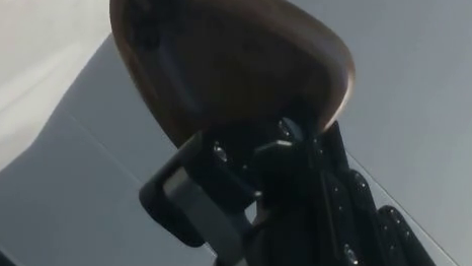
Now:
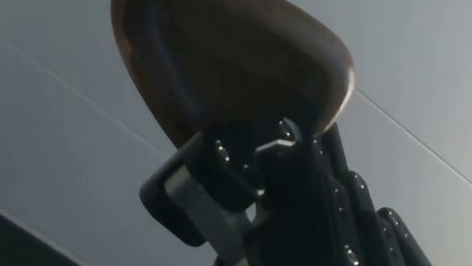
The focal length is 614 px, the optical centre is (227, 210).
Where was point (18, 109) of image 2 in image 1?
[74, 189]
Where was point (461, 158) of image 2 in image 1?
out of view
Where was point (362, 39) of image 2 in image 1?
[413, 165]
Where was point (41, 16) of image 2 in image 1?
[111, 109]
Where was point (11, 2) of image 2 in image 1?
[86, 93]
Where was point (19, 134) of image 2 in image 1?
[70, 213]
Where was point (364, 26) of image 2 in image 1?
[416, 154]
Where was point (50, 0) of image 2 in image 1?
[122, 95]
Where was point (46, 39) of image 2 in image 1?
[112, 129]
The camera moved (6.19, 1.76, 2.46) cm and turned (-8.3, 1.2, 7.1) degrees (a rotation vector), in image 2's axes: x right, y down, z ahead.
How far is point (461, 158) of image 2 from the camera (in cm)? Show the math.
Same point in image 1: out of view, so can't triangulate
Estimated depth: about 128.3 cm
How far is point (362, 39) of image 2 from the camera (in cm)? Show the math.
Same point in image 1: (413, 165)
Lens distortion: small
With the camera's turn undone = (413, 165) rotated by (8.3, -1.2, -7.1) degrees = (391, 52)
Shift in x = 391 - 362 = 29 px
Pixels from centre = 391 - 227 = 164 px
Depth = (focal length * move right - pixels from centre * move ahead) / shift = (614 * 6.19 - 164 * 2.46) / 29 = (3800.66 - 403.44) / 29 = 3397.22 / 29 = 117.1 cm
